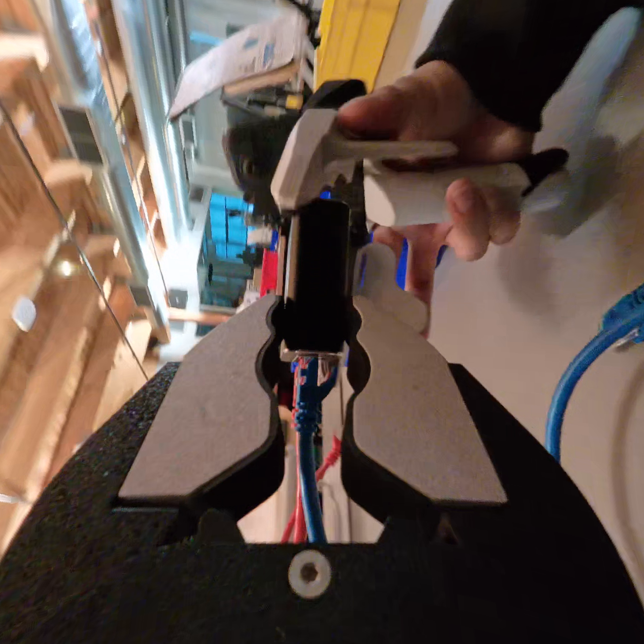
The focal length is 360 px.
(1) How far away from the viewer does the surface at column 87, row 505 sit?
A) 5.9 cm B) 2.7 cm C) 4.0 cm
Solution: A)
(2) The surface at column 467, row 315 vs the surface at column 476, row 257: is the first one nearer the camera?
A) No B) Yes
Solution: A)
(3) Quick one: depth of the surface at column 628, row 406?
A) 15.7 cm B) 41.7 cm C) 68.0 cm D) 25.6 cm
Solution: A)
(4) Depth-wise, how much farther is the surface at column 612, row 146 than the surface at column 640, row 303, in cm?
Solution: 3.0 cm.
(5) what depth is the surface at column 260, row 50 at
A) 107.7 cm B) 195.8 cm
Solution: A)
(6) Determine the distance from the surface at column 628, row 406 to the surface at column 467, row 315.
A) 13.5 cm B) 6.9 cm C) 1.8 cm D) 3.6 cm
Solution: A)
